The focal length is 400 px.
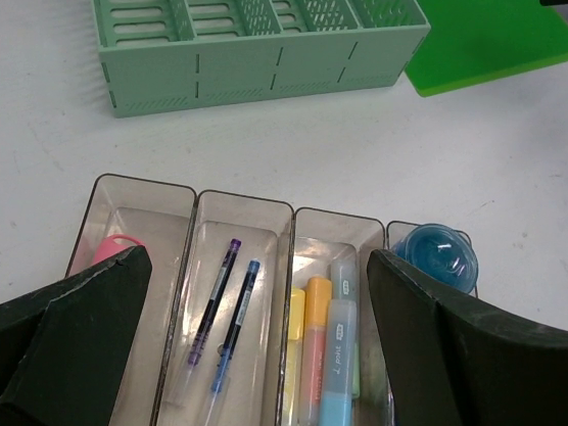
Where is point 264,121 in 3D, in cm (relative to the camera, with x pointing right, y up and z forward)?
(-2.2, 9.9, 43.1)

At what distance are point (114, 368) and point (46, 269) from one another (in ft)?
0.830

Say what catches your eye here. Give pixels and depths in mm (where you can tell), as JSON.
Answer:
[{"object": "file rack", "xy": [248, 35]}, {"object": "blue round container", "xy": [437, 255], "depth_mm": 317}, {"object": "tray", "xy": [197, 197], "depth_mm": 313}]

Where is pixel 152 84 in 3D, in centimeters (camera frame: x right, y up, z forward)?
(-12.2, 12.0, 36.8)

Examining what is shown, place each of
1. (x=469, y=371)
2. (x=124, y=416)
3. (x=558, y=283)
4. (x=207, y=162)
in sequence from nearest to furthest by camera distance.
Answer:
(x=469, y=371), (x=124, y=416), (x=207, y=162), (x=558, y=283)

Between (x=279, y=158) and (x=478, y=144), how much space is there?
24.6 centimetres

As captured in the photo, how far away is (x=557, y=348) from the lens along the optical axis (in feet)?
0.175

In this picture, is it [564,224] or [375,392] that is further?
[564,224]

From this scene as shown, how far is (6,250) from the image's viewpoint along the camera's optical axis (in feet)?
1.063

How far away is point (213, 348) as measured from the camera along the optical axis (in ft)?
1.075

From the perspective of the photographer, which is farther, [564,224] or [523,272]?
[564,224]

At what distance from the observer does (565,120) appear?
529mm

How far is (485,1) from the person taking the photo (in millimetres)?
601

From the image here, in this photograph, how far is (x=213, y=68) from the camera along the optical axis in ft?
1.225

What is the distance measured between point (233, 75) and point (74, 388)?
34.5 centimetres

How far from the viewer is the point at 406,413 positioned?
0.360ft

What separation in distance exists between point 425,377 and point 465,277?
244mm

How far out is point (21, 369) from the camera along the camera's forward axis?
0.075 meters
